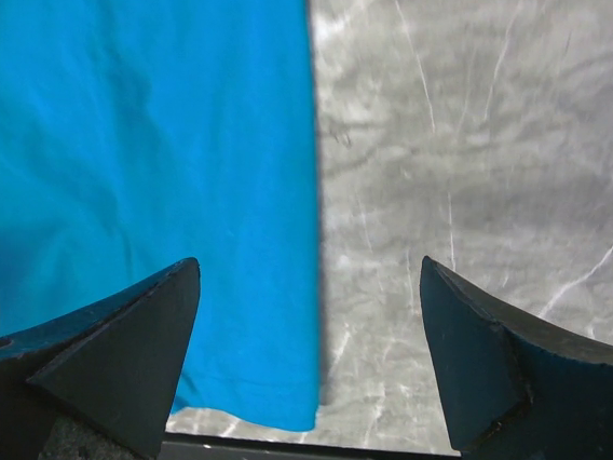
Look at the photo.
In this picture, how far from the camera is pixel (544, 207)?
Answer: ~19.7 cm
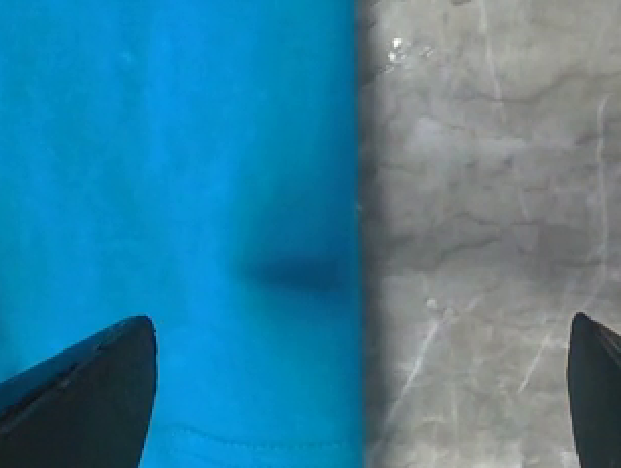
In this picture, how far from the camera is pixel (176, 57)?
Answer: ~16.2 cm
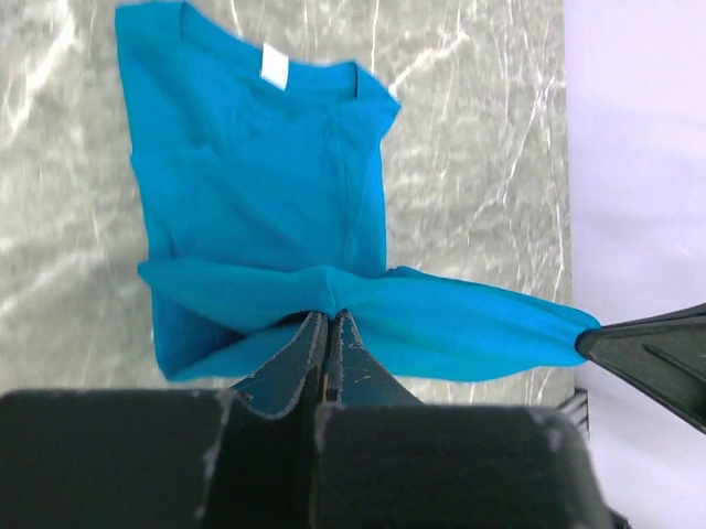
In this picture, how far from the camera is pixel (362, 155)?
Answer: ~37.6 cm
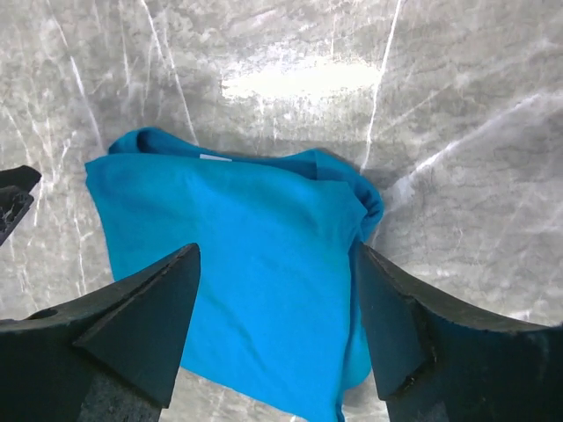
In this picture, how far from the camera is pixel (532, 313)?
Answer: ~20.3 cm
